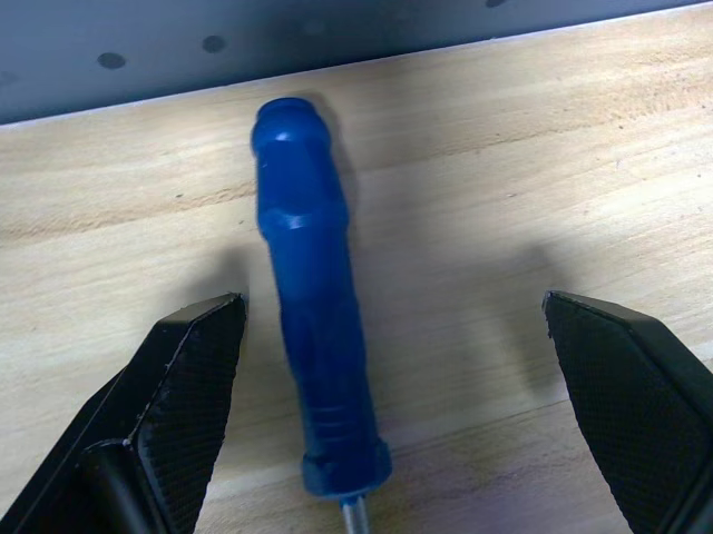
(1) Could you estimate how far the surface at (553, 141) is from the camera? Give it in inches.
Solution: The surface at (553, 141) sits about 5in away.
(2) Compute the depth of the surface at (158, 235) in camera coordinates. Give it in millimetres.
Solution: 114mm from the camera.
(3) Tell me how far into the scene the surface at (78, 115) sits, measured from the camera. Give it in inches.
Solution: Around 5in.
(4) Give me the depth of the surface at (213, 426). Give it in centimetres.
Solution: Looks like 8cm.
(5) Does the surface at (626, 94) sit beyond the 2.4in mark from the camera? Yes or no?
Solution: yes
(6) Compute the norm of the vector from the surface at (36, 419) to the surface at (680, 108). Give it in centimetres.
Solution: They're about 20cm apart.
